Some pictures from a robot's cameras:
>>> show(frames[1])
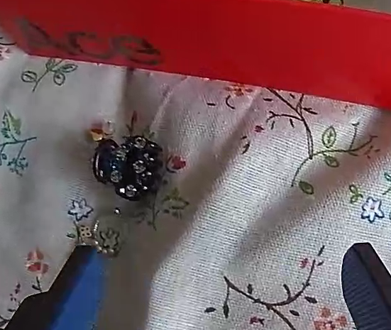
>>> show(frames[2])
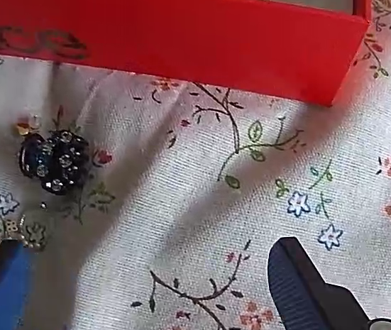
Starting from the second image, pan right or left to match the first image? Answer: Left.
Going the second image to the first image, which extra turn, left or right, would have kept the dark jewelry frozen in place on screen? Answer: Right.
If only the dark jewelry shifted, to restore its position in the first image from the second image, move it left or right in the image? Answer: Right.
